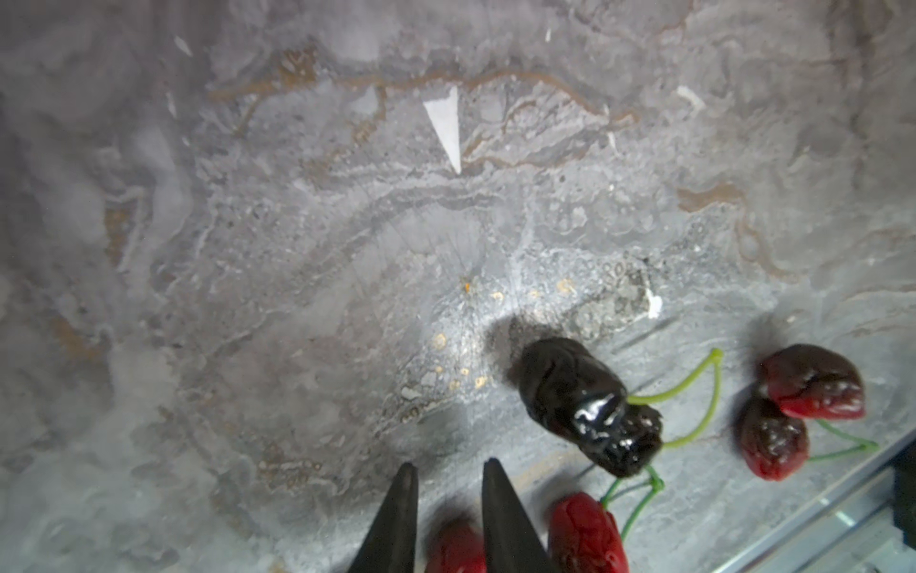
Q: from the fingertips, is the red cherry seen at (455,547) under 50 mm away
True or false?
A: true
